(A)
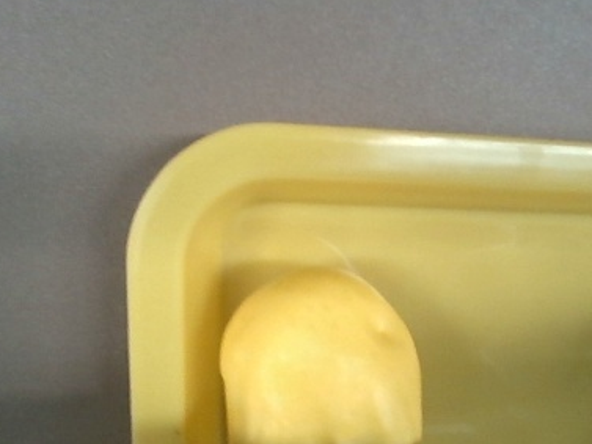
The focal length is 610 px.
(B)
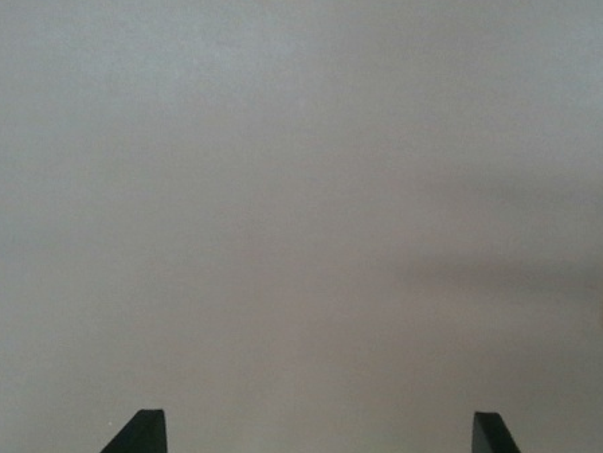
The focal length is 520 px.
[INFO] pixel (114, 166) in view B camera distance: 656 mm
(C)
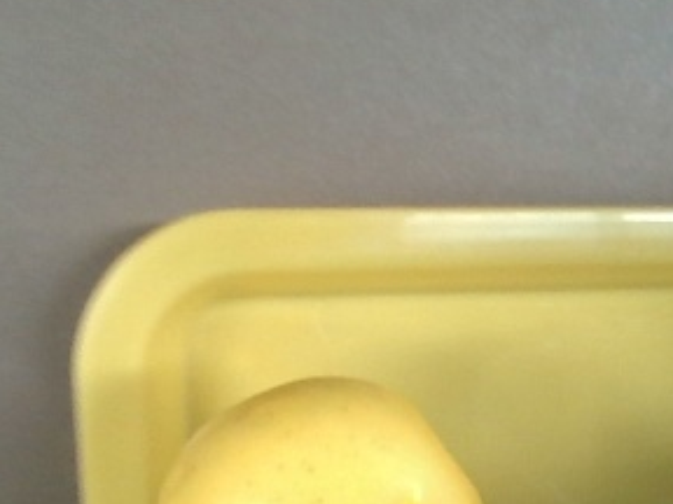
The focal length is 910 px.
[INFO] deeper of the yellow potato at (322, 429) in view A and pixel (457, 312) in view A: Pixel (457, 312) in view A
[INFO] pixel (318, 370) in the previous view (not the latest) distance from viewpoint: 676 mm
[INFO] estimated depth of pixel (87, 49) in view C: 220 mm
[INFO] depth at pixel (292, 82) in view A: 180 mm
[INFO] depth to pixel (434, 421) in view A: 194 mm
